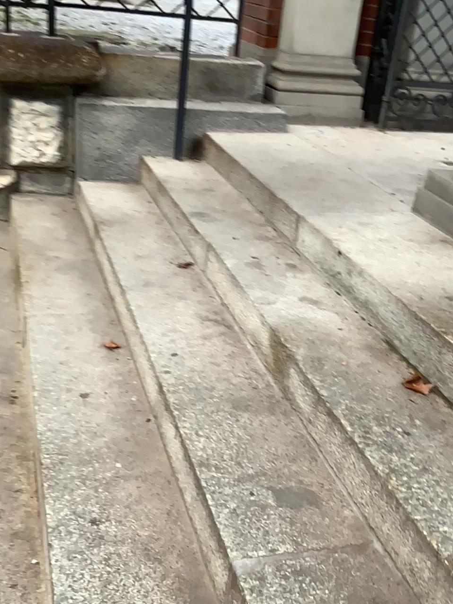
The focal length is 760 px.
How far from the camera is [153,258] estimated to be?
2.98 meters

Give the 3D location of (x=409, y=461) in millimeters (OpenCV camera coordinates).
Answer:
(392, 343, 1611)

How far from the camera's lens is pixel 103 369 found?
7.92ft

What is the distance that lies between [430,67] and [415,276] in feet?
8.69

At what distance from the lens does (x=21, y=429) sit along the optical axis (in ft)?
7.54

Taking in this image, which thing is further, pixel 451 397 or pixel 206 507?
pixel 451 397

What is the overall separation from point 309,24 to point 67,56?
54.1 inches

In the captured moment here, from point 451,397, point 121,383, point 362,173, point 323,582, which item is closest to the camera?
point 323,582

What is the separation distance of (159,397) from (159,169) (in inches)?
69.5

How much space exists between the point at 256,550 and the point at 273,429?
0.46 m

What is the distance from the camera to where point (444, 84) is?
4.57 meters

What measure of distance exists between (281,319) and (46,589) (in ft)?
3.24

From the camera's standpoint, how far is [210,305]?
2.60 metres

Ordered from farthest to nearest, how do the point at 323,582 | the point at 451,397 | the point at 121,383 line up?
the point at 121,383 > the point at 451,397 > the point at 323,582

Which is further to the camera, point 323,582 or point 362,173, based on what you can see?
point 362,173

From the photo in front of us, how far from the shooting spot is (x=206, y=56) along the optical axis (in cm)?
426

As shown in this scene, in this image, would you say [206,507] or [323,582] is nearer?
[323,582]

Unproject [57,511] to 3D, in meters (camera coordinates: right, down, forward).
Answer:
(-0.40, 0.50, 1.79)

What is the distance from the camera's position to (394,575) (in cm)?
147

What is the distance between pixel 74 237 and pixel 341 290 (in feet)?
4.98

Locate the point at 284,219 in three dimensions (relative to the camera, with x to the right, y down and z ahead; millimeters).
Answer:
(227, -320, 2957)

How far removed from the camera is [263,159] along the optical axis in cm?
347

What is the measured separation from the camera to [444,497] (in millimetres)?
1509
